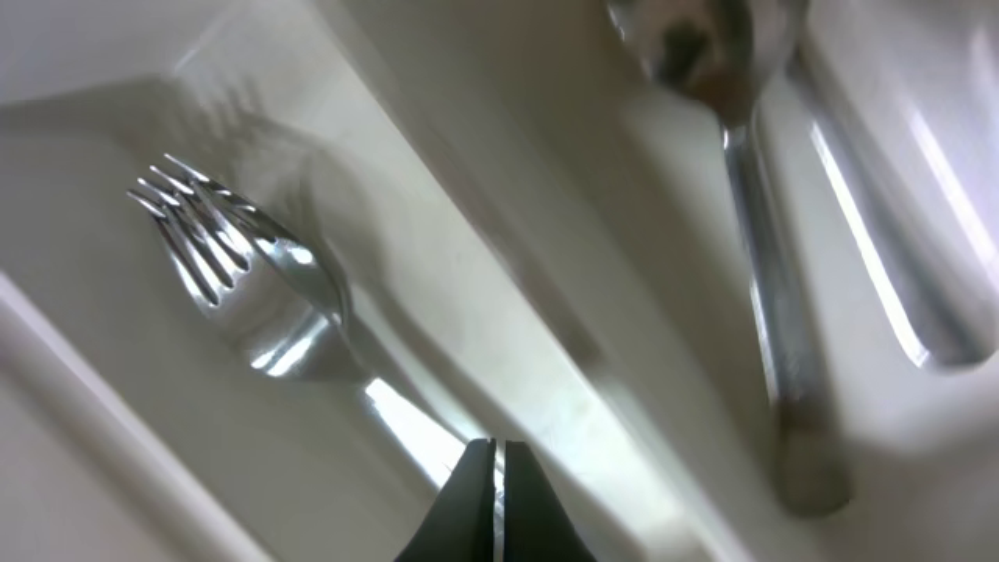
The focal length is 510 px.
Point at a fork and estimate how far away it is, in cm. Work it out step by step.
Position in the image: (272, 298)
Edges: (202, 313), (288, 231)
Span in the image = sqrt((288 - 202)^2 + (313 - 231)^2) = 119 px
Actual span: about 3.2 cm
Depth = focal length * actual span / span in the image = 510 * 3.2 / 119 = 13.7 cm
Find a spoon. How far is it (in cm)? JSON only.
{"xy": [712, 46], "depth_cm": 11.3}
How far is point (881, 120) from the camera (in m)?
0.111
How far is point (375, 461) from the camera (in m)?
0.166
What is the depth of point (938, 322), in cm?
12.4
